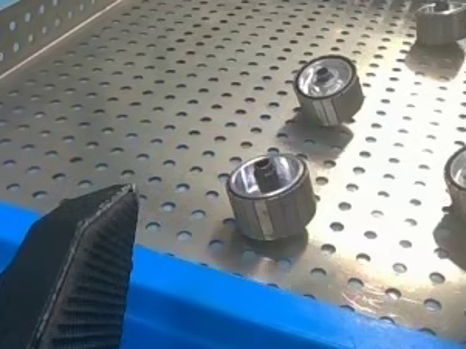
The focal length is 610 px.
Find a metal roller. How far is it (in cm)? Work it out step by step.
Position in the image: (270, 191)
Endpoints: (262, 157), (282, 237)
Size in the image = sqrt((282 - 262)^2 + (237 - 157)^2) = 82 px
Actual size ≈ 3.7 cm
Depth = focal length * actual size / size in the image = 610 * 3.7 / 82 = 27.5 cm
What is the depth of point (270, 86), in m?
0.38
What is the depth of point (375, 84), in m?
0.38
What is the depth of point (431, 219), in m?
0.28
